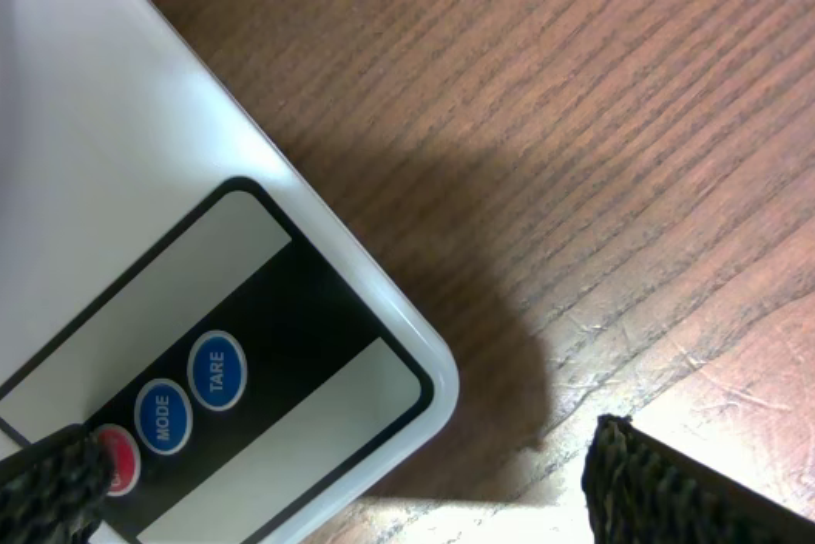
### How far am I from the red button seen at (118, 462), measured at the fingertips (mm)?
43

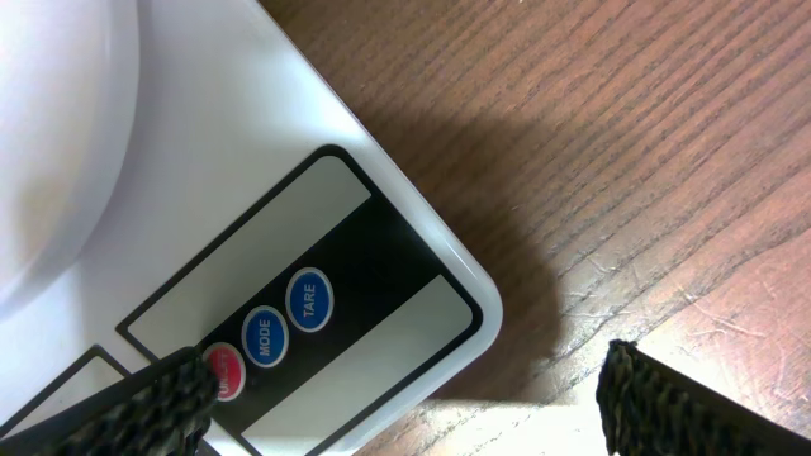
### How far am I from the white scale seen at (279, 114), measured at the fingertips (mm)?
64

